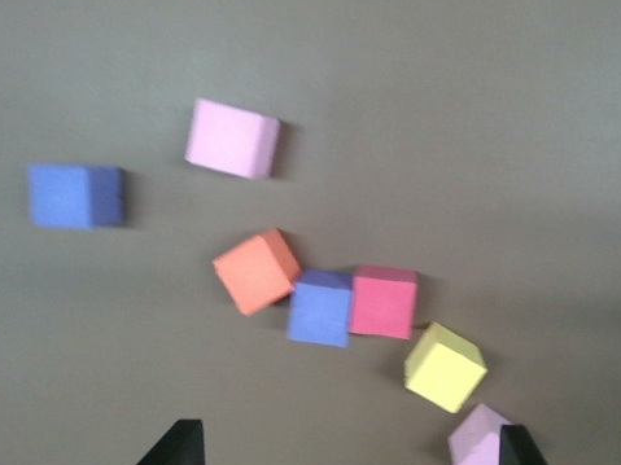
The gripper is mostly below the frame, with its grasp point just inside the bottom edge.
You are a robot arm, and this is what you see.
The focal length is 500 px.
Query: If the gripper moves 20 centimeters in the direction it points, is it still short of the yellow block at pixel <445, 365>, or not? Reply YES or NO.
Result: YES
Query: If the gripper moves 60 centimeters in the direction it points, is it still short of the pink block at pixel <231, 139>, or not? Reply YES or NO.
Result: NO
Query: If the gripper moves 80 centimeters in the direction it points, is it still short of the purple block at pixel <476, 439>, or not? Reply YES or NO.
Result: NO
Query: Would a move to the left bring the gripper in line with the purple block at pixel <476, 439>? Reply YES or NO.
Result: NO
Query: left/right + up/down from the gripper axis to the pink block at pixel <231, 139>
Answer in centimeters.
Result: Aligning the claw with the pink block at pixel <231, 139> in the end effector's frame takes 13.4 centimeters left and 14.9 centimeters up.
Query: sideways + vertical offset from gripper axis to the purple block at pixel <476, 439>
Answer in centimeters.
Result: The sideways and vertical offset from the gripper's axis to the purple block at pixel <476, 439> is 11.0 centimeters right and 16.4 centimeters down.
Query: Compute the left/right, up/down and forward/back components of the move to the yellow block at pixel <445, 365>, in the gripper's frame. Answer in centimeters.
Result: Shift 7.2 centimeters right, 7.5 centimeters down and 34.2 centimeters forward.
